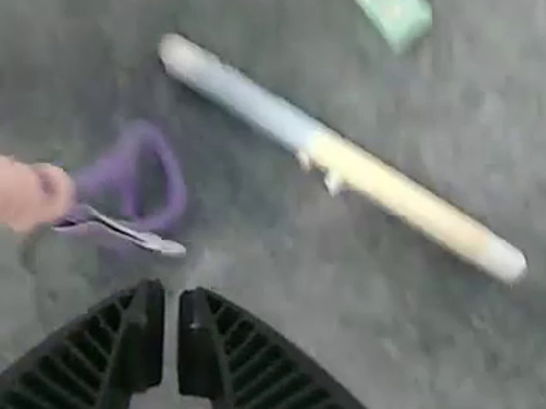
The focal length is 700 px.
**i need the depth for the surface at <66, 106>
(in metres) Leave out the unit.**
0.244

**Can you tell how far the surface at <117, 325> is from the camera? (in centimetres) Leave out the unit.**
12.1

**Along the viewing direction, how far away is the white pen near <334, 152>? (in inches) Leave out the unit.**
9.3

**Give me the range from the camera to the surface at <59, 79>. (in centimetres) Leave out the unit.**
24.4

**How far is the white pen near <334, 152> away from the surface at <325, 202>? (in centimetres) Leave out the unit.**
1.7

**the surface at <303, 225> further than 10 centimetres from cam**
Yes

